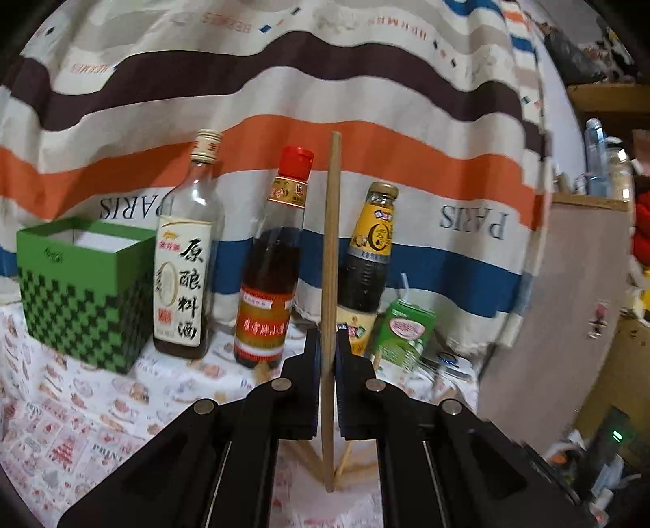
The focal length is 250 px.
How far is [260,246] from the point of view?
0.834 ft

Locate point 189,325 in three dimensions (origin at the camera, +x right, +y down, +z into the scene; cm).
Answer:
(-14.6, 5.9, 23.9)

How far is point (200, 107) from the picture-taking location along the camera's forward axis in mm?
240

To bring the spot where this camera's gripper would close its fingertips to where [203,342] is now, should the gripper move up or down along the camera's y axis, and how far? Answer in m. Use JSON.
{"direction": "down", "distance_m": 0.050}

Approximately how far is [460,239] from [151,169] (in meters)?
0.431

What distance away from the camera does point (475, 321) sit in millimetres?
263

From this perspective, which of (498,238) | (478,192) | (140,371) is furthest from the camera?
(478,192)

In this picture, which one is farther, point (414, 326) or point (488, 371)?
point (488, 371)

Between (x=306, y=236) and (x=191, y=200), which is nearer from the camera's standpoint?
(x=191, y=200)

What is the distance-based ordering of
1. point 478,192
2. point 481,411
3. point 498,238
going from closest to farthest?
point 498,238, point 478,192, point 481,411

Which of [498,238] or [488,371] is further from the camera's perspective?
[488,371]

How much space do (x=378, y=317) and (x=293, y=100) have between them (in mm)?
307

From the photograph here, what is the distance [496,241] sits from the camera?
24.5cm

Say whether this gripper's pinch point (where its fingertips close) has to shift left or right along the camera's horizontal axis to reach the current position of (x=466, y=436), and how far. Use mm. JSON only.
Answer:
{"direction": "right", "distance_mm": 40}

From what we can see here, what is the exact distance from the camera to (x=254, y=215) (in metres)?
0.261

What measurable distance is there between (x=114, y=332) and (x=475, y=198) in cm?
43.8

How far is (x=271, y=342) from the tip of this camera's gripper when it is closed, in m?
0.159

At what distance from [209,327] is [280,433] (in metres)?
0.284

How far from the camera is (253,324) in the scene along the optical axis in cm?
26.0

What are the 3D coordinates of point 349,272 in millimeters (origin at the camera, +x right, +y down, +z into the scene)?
(29, 2, 277)

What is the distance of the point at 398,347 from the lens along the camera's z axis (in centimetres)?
31.4

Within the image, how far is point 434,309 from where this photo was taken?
13.55 inches

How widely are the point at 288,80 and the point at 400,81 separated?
136 mm

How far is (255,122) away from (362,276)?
20.9 cm

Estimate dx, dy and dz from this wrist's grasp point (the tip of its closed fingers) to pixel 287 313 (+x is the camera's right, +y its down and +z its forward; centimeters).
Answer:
(-4.0, 1.2, 14.3)

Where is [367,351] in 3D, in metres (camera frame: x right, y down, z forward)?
(0.062, 0.115, 0.341)

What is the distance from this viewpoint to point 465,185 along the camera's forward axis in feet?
0.980
